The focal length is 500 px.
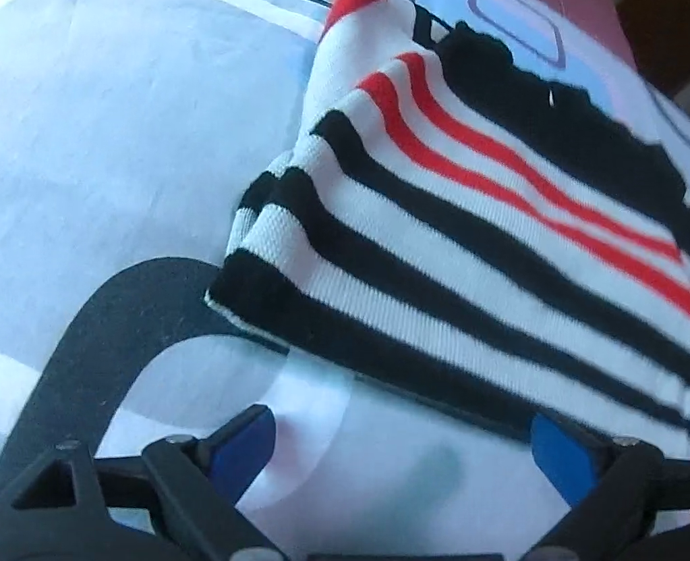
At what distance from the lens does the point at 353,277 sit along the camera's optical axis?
168 mm

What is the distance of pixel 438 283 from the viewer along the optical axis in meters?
0.183

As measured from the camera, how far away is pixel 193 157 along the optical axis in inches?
7.12

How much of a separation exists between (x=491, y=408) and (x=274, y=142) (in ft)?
0.442

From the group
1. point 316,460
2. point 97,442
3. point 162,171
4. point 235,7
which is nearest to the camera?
point 97,442

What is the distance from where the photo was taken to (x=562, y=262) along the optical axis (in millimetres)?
211

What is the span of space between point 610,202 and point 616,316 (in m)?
0.084

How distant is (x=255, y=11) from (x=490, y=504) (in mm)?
258

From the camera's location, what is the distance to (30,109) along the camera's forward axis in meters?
0.159

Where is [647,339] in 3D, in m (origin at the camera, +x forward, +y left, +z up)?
(0.214, -0.148, -0.029)

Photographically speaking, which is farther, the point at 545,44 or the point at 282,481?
the point at 545,44

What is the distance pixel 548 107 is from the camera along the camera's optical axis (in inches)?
11.99

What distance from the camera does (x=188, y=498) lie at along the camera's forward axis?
75 mm

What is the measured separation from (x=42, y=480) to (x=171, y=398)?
59 mm

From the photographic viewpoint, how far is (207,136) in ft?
0.618

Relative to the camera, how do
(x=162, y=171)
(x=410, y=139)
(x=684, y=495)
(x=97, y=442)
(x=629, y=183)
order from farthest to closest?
(x=629, y=183) → (x=410, y=139) → (x=162, y=171) → (x=97, y=442) → (x=684, y=495)

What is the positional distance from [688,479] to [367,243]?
0.127 m

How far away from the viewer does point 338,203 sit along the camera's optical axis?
0.573 feet

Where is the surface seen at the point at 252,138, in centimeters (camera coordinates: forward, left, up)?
(19.7, 3.8, 5.8)

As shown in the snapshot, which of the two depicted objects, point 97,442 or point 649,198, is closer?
point 97,442

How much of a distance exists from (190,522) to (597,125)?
0.367 meters

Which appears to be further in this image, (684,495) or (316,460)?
(316,460)

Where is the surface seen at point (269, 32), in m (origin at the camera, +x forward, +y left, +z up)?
(0.236, 0.042, 0.127)
